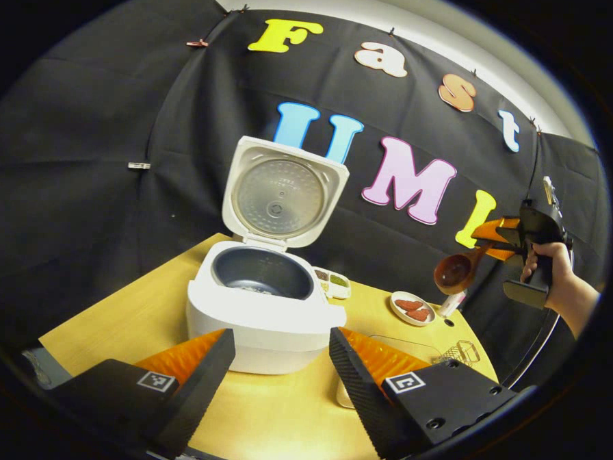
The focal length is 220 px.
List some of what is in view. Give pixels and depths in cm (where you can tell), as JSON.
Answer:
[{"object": "brown wooden spoon", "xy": [455, 273], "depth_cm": 33.5}, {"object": "white rice cooker", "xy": [265, 309], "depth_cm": 25.3}, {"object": "wire chopstick holder", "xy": [460, 352]}]

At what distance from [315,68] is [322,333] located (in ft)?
3.27

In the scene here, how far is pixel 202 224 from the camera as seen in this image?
0.86m

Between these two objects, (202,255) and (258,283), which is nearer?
(258,283)

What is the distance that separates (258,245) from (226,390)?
363mm

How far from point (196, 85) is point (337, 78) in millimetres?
599

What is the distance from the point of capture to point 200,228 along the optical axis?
86.4 centimetres

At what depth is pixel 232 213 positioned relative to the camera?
46.0cm

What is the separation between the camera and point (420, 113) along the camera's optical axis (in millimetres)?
722

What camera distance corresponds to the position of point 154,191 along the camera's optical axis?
75.4 cm

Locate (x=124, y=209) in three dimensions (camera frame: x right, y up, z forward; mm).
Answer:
(-737, 98, 660)

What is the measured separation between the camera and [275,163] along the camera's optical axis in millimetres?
419

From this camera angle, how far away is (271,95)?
708 millimetres

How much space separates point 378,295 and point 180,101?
1.21 metres

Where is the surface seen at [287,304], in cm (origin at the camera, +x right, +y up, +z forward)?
(-2.4, -11.2, 27.3)

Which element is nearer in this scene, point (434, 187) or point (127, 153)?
point (127, 153)

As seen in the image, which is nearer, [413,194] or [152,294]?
[152,294]

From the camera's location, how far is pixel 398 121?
73.9 centimetres
